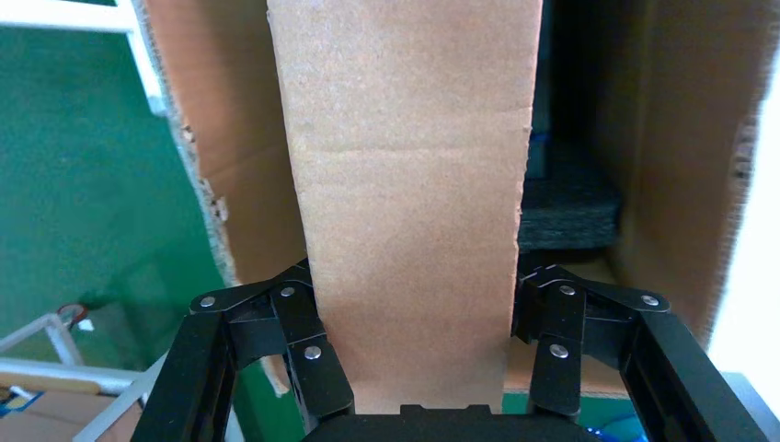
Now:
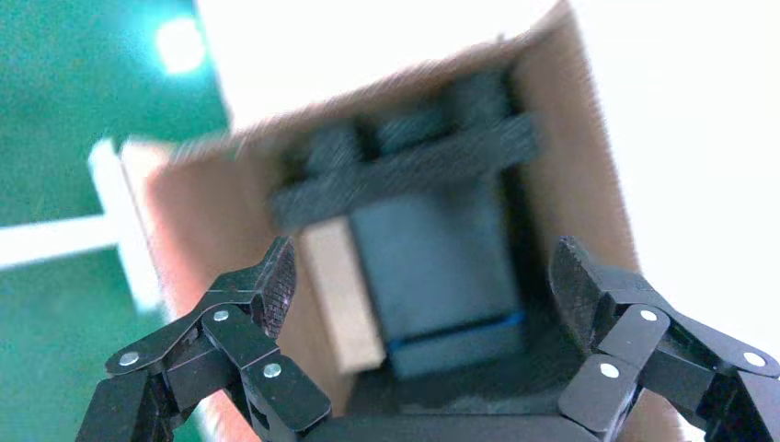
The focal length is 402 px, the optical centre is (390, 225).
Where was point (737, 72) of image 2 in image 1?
out of view
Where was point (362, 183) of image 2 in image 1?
out of view
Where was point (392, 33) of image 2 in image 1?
out of view
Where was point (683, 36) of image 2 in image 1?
out of view
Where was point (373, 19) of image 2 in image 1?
out of view
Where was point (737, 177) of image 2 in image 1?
out of view
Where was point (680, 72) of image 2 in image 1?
out of view
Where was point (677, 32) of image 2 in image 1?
out of view
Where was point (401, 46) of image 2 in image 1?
out of view
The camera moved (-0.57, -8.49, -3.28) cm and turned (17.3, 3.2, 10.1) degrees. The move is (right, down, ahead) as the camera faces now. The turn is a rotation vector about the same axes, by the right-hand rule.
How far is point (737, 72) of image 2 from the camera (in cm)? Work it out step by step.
In image 1: out of view, so can't triangulate
Estimated depth ≈ 41.8 cm
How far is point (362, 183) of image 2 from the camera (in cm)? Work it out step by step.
In image 1: out of view, so can't triangulate
Estimated depth ≈ 36.8 cm
